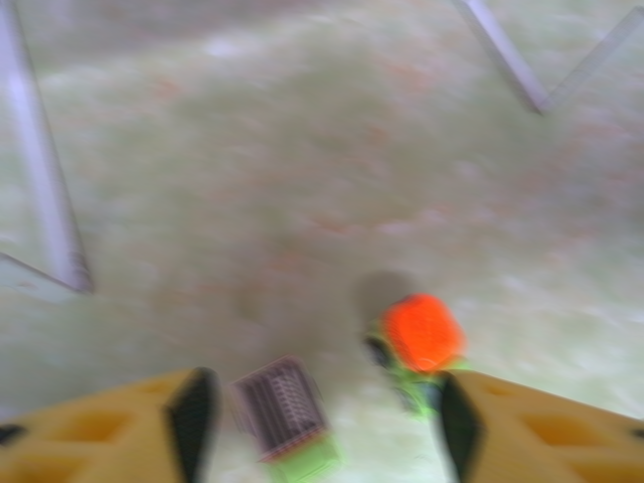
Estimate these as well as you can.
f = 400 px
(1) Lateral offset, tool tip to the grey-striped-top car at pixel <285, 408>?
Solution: Left: 15 millimetres
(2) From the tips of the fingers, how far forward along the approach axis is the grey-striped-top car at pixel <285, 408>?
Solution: 26 millimetres
